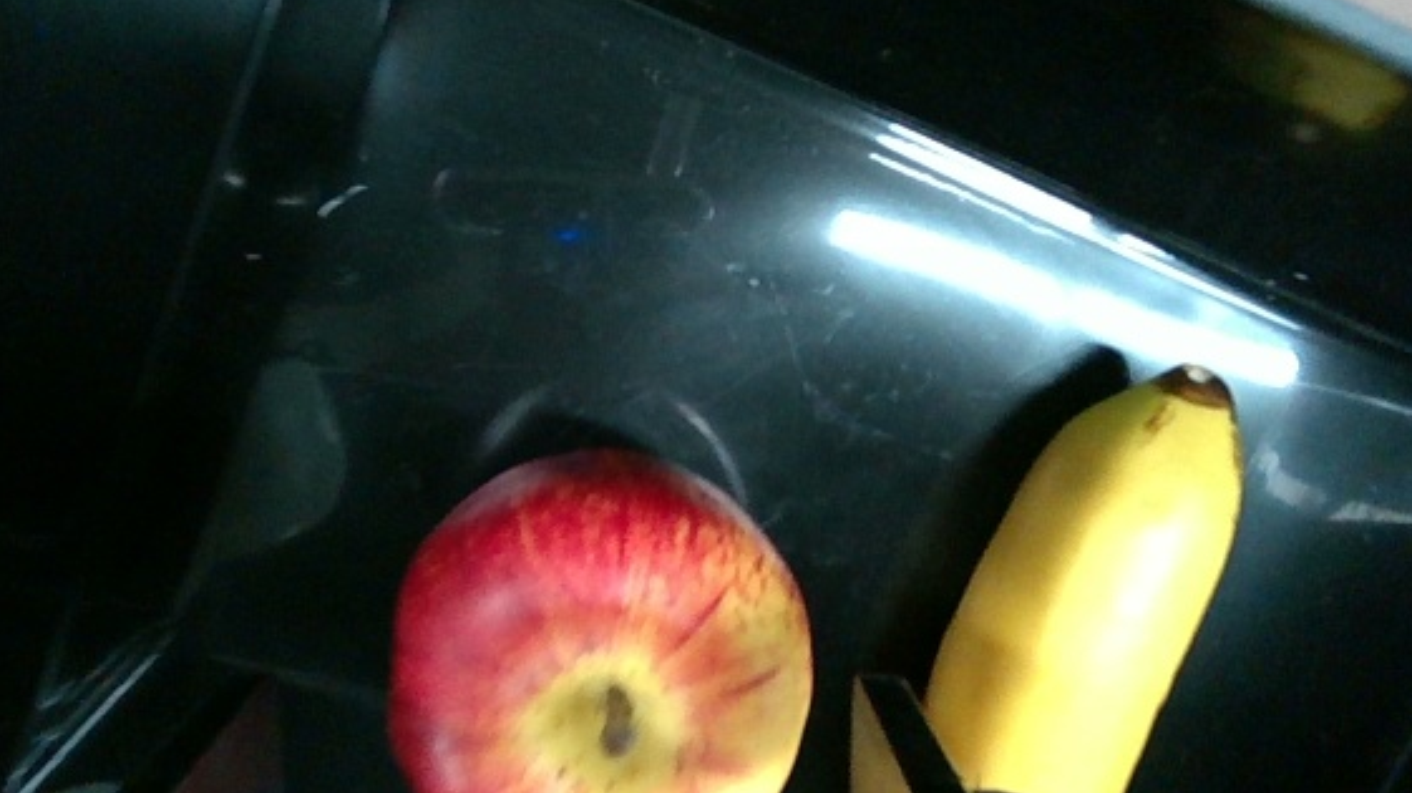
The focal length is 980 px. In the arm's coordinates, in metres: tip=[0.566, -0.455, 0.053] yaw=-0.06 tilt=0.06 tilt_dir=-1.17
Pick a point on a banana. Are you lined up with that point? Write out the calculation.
Banana: pixel (1086, 605)
Where the gripper would land: (565, 732)
Error right in the picture ~ 0.100 m
Error up in the picture ~ 0.011 m
Picture right, in the arm's axes = (cos(yaw), sin(yaw)) = (cos(-0.06), sin(-0.06)) = (0.998, -0.060)
Picture up, in the arm's axes = (-sin(yaw), cos(yaw)) = (0.060, 0.998)
Move = error right * picture right + error up * picture up = 0.100 * (0.998, -0.060) + 0.011 * (0.060, 0.998) = (0.100, 0.005) m
Target = tip + move = (0.566, -0.455) + (0.100, 0.005) = (0.666, -0.450) m
Length of the move = sqrt(0.100**2 + 0.005**2) = 0.100 m
Lined up (within 0.02 m)? 0.100 >= 0.02, so no
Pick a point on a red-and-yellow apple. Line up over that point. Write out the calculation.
Red-and-yellow apple: pixel (600, 668)
Where the gripper would land: (565, 732)
Error right in the picture ~ 0.006 m
Error up in the picture ~ 0.019 m
Picture right, in the arm's axes = (cos(yaw), sin(yaw)) = (cos(-0.06), sin(-0.06)) = (0.998, -0.060)
Picture up, in the arm's axes = (-sin(yaw), cos(yaw)) = (0.060, 0.998)
Move = error right * picture right + error up * picture up = 0.006 * (0.998, -0.060) + 0.019 * (0.060, 0.998) = (0.007, 0.019) m
Target = tip + move = (0.566, -0.455) + (0.007, 0.019) = (0.573, -0.436) m
Length of the move = sqrt(0.007**2 + 0.019**2) = 0.02025 m
Lined up before moving (within 0.02 m)? 0.02025 >= 0.02, so no
